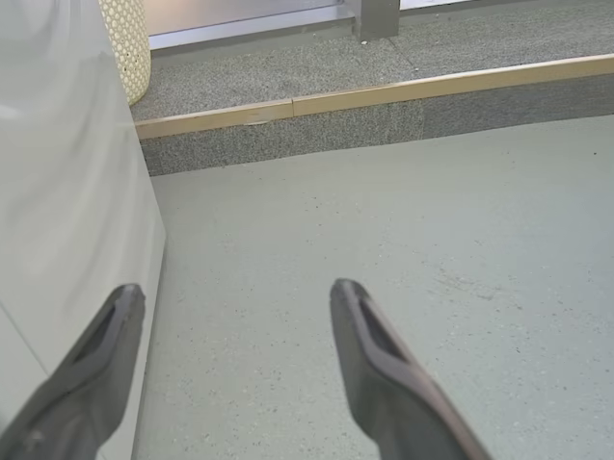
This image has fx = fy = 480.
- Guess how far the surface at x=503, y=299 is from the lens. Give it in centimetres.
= 63.3
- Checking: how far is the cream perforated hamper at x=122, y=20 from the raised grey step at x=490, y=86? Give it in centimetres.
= 64.2
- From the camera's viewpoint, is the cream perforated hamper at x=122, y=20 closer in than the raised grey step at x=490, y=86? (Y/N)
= Y
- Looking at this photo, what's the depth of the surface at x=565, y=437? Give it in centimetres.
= 49.2
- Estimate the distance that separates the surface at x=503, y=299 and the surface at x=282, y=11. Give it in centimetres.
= 80.5
